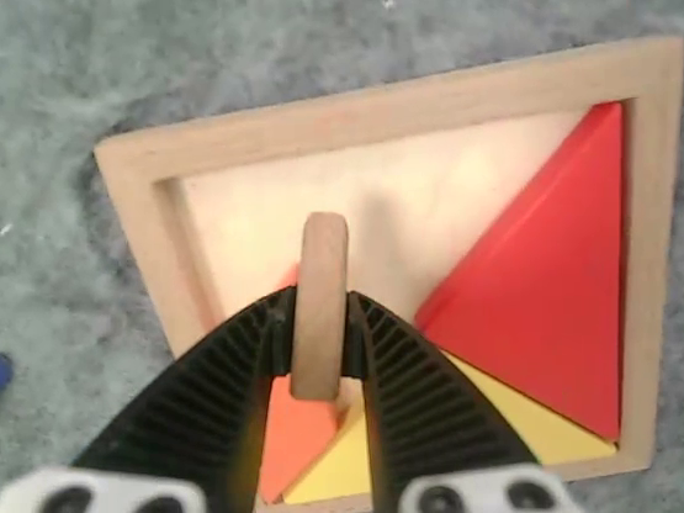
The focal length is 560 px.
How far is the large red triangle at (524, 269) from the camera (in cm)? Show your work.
True span ≈ 4.0 cm
Edge pixels: (454, 269), (622, 271)
Span in pixels = √((622 - 454)² + (271 - 269)²) = 168 px
Distance = focal length × true span / span in pixels = 560 × 4.0 / 168 = 13.3 cm
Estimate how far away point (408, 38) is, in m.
0.120
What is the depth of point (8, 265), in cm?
13.6
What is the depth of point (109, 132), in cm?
12.5
